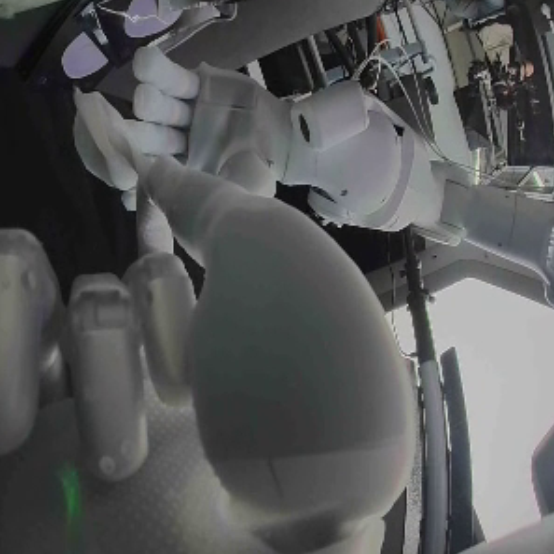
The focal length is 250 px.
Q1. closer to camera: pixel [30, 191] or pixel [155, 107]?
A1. pixel [155, 107]

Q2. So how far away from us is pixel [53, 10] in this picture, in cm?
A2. 11.7cm

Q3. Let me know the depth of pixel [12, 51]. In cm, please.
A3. 11.0cm

